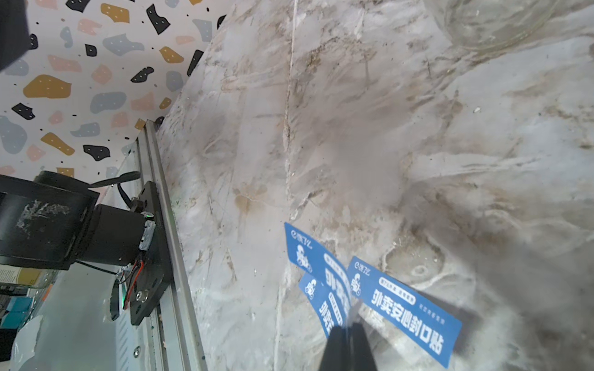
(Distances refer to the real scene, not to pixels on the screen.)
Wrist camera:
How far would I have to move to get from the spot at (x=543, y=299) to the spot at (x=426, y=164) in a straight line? ~85mm
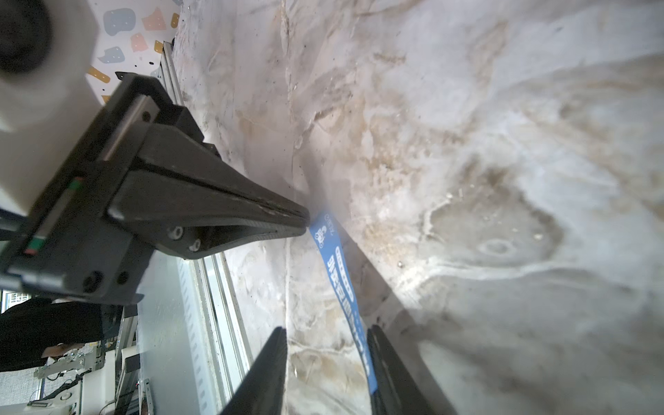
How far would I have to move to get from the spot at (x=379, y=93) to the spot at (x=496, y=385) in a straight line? ~111mm
